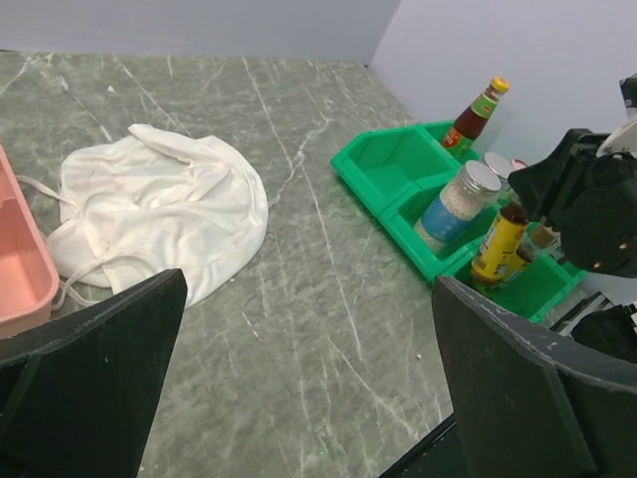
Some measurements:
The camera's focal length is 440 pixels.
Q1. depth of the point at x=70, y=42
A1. The camera is 25.7 inches from the point at x=70, y=42.

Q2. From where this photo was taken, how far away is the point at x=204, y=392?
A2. I'd estimate 16.4 inches.

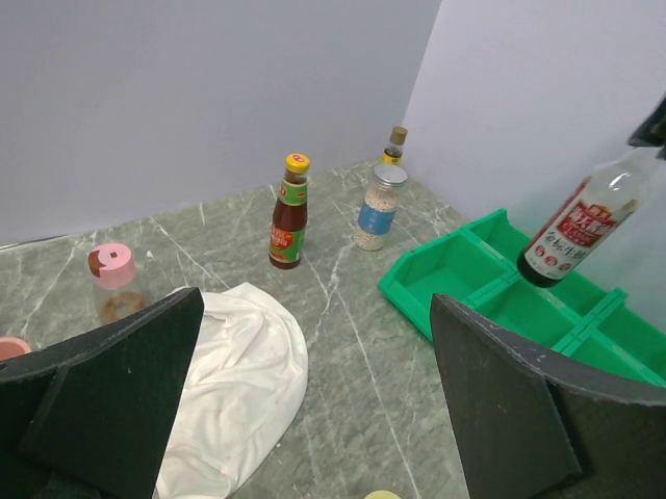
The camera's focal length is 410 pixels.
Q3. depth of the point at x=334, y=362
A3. The camera is 21.7 inches from the point at x=334, y=362.

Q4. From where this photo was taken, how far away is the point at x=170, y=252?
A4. I'd estimate 25.5 inches.

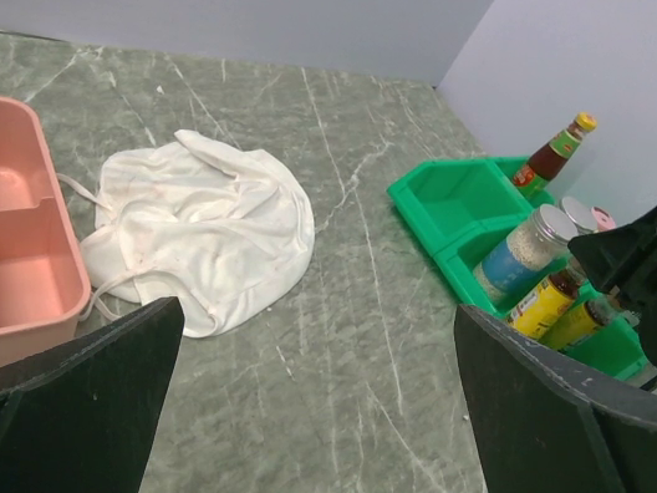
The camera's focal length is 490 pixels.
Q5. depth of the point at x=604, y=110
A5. The camera is 31.6 inches from the point at x=604, y=110.

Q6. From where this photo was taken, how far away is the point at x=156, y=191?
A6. I'd estimate 20.1 inches.

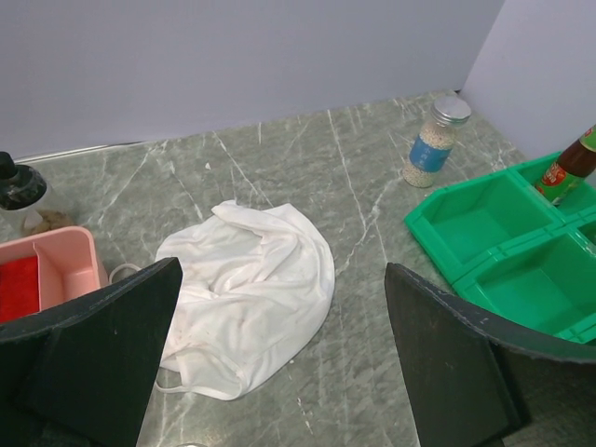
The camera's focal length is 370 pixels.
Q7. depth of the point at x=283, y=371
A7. The camera is 17.1 inches from the point at x=283, y=371.

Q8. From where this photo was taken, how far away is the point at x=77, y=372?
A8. I'd estimate 3.2 inches.

